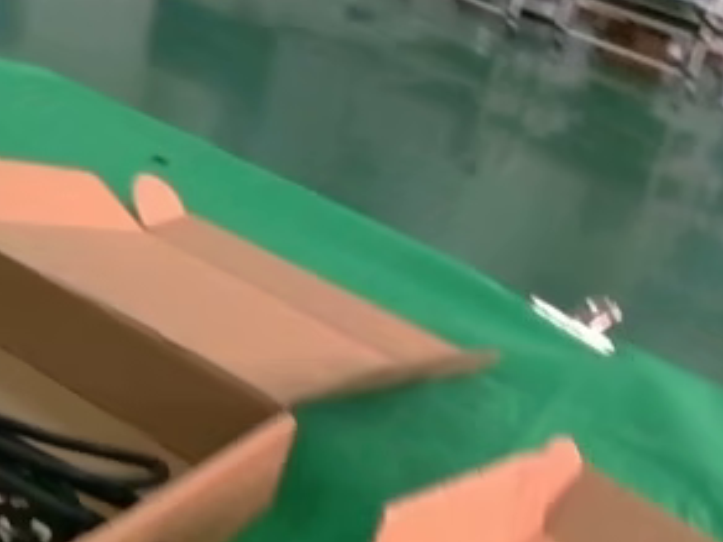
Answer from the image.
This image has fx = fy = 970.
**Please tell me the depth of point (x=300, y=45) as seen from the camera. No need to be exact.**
About 397 cm

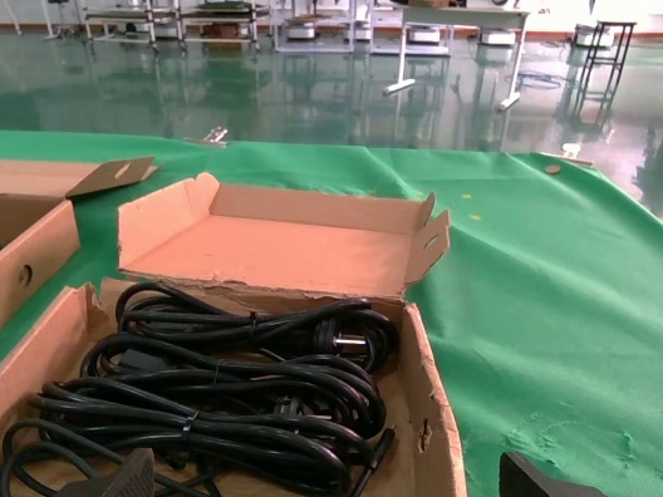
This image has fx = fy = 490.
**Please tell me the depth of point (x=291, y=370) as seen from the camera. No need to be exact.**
About 28 cm

